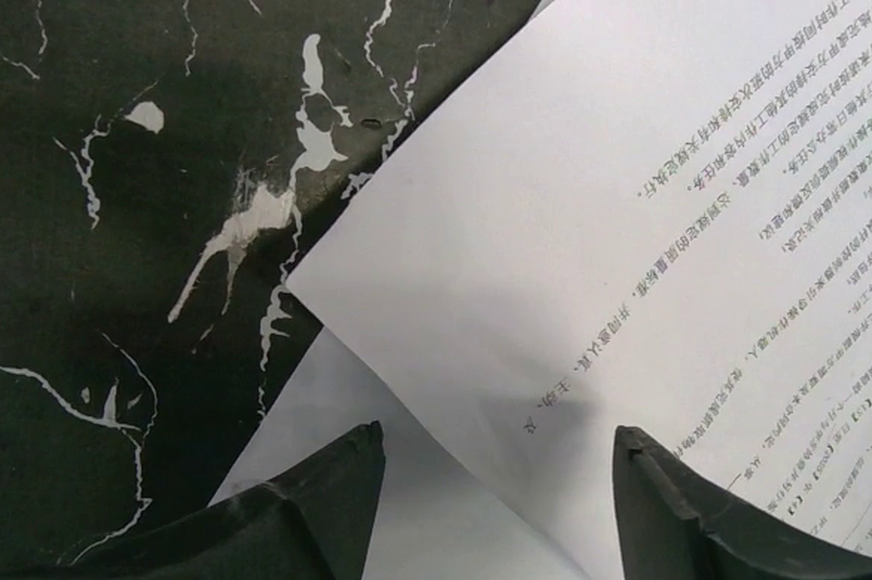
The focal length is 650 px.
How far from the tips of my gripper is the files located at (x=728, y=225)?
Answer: About 9.0 cm straight-line.
